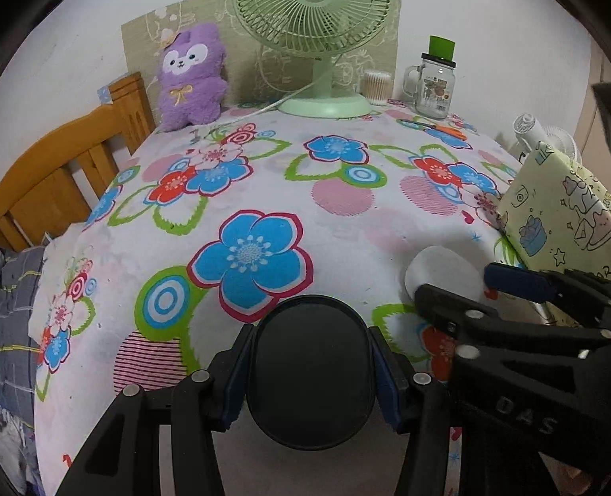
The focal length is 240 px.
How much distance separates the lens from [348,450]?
0.08 meters

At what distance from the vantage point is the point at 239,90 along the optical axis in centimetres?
42.8

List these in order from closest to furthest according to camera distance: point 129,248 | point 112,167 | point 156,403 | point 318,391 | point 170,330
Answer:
point 156,403 → point 318,391 → point 170,330 → point 129,248 → point 112,167

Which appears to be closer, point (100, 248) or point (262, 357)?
point (262, 357)

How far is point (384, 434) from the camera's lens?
87 millimetres

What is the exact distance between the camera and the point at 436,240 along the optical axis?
17.0 centimetres

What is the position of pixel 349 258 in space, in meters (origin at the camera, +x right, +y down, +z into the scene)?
(0.029, 0.007, 0.159)

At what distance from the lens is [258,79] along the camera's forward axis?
1.373 ft

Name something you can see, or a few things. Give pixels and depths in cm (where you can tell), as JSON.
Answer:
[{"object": "white case", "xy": [441, 268], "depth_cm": 13.0}, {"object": "green fan", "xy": [326, 101], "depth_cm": 35.6}, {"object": "black oval case", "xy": [310, 379], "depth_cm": 9.2}, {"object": "wooden headboard", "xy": [68, 173]}, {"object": "floral tablecloth", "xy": [267, 180], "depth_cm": 22.3}, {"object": "glass jar", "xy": [433, 89]}]

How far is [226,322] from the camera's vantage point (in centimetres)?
13.0

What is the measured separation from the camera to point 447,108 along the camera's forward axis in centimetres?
37.5

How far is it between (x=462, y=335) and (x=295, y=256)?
4.42 inches

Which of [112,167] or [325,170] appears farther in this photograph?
[112,167]

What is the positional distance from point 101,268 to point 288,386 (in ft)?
0.62

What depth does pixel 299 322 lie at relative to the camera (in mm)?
111

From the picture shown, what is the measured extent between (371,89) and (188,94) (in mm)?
347

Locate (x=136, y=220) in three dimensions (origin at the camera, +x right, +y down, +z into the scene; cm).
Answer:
(-16.5, -3.0, 19.7)

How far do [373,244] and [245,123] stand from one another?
0.30m
